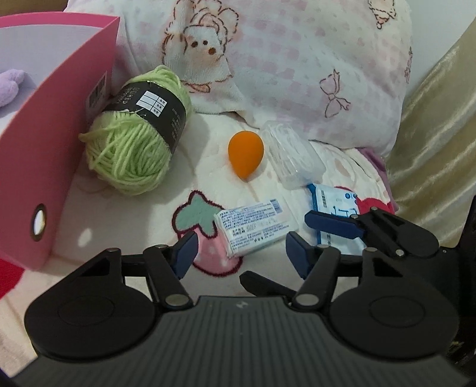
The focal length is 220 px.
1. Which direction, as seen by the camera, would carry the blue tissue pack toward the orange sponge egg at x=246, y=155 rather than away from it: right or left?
left
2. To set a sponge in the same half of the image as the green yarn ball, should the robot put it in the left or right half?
left
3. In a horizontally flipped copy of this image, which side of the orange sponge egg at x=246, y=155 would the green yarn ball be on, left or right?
right
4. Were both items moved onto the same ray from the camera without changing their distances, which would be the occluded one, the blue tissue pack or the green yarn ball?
the blue tissue pack
